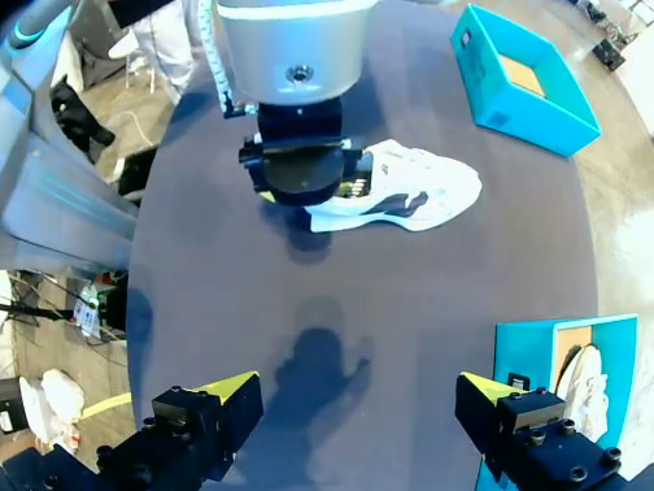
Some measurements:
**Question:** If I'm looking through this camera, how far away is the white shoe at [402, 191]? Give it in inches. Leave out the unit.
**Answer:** 13.4

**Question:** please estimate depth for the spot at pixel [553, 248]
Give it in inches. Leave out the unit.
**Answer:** 16.3

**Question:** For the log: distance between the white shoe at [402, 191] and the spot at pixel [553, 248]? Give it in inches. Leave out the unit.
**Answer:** 14.5

